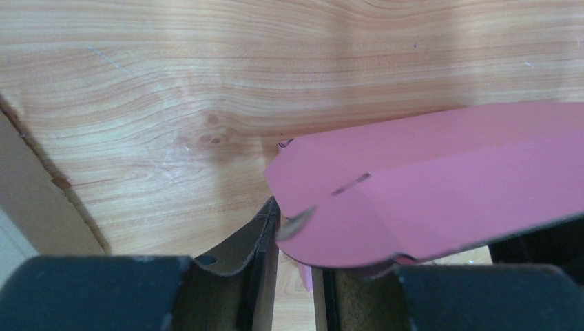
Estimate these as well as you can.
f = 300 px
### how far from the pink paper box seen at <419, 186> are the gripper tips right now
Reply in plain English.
The gap is 0.065 m.

